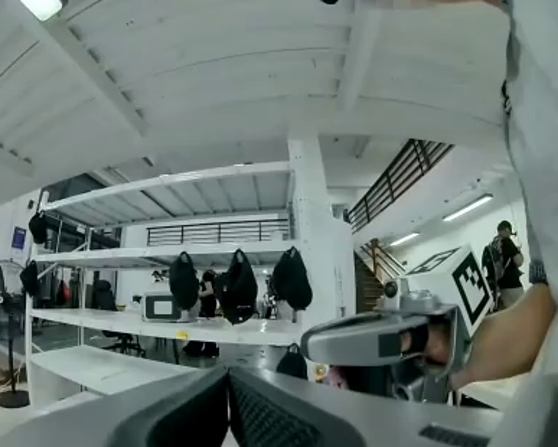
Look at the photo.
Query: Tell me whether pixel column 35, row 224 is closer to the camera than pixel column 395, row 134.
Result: yes
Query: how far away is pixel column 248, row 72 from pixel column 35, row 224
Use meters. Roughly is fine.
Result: 2.0 meters
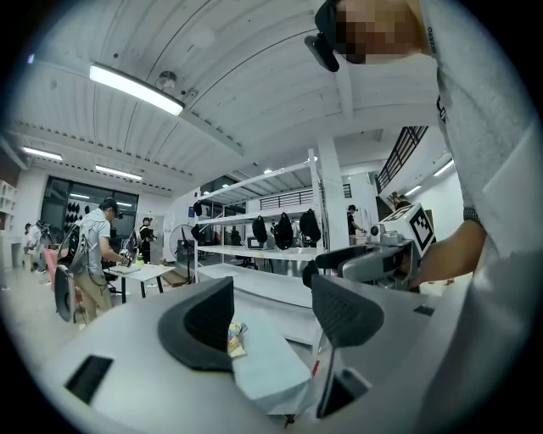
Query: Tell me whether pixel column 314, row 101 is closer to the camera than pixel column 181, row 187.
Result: yes
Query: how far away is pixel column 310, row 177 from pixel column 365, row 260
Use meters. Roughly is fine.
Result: 1.4 meters
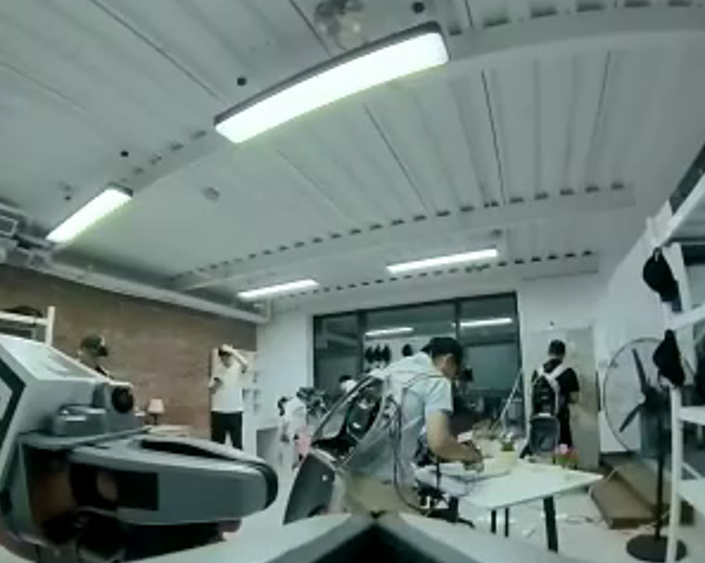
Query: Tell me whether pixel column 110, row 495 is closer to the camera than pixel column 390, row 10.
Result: yes
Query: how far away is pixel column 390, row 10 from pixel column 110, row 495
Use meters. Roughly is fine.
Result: 2.0 meters
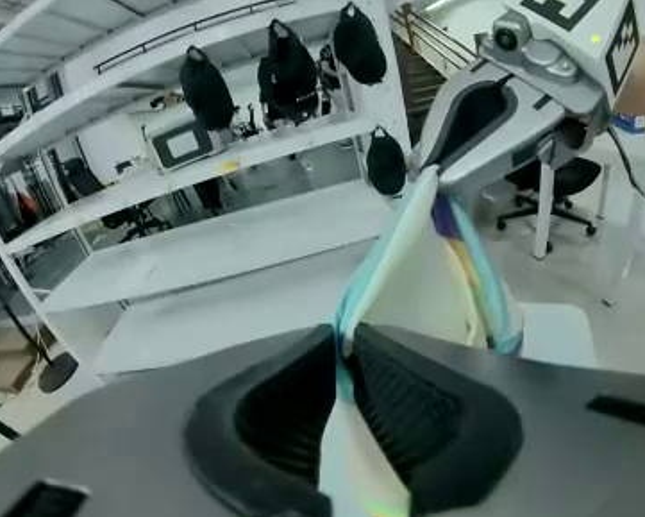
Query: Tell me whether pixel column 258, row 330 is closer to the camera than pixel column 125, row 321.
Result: yes
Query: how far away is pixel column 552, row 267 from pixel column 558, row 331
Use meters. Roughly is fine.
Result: 1.2 meters
